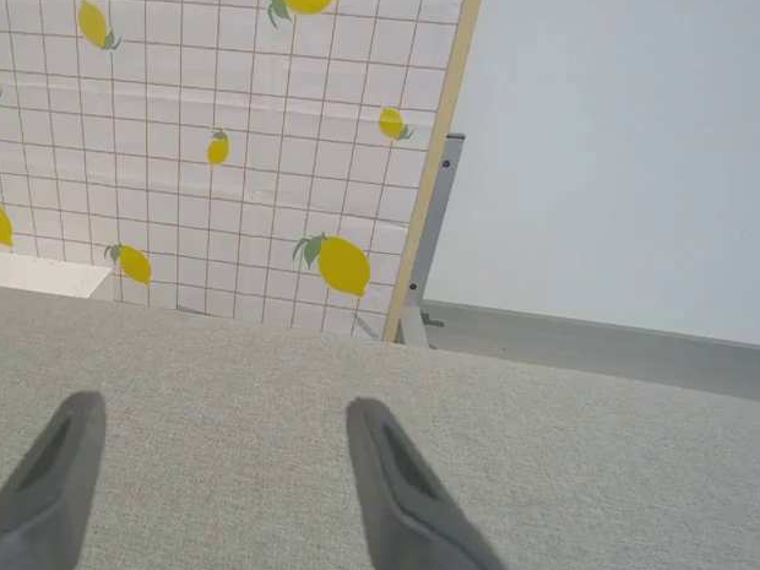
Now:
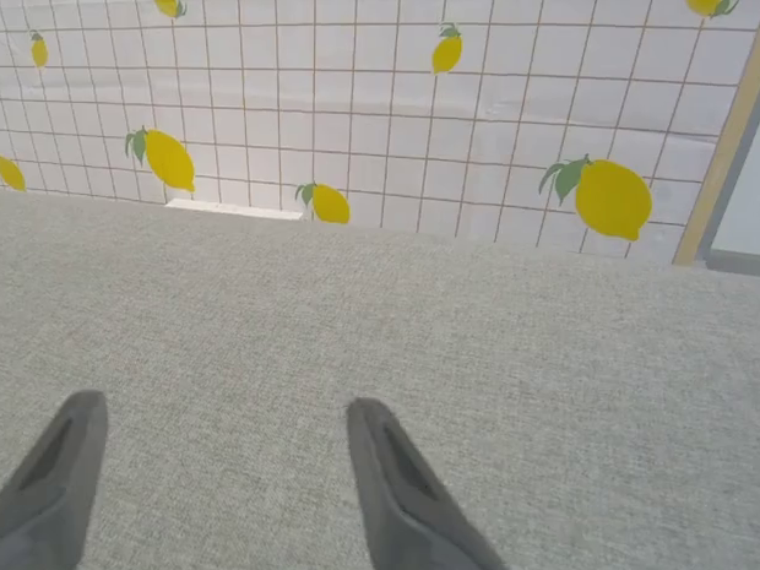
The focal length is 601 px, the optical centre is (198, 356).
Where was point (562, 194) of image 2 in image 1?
[308, 261]
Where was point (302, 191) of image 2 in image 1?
[110, 250]
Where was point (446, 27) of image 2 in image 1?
[216, 131]
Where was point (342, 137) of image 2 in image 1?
[141, 209]
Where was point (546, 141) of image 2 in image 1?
[294, 221]
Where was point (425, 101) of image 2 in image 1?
[204, 185]
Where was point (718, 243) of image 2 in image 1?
[428, 294]
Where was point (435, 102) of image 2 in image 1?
[212, 186]
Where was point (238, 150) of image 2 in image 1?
[52, 213]
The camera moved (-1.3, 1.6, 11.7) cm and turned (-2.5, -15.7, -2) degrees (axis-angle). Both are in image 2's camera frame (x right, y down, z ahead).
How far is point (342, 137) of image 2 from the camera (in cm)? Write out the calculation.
Same point in image 1: (141, 209)
Lens distortion: small
Without the rotation = (141, 209) rotated by (2.5, 15.7, 2) degrees = (313, 180)
Parallax in y = 180 - 137 = 43 px
Pixels from centre = 180 - 356 = -176 px
Depth = (focal length × move down - pixels from centre × move ahead) / parallax = (601 × 1.6 - (-176) × 11.7) / 43 = (961.6 - (-2059.2)) / 43 = 3020.8 / 43 = 70.3 cm
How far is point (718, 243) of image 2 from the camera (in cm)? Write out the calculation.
Same point in image 1: (428, 294)
Lens distortion: too large to triangulate
Estimated depth ≈ 72.6 cm
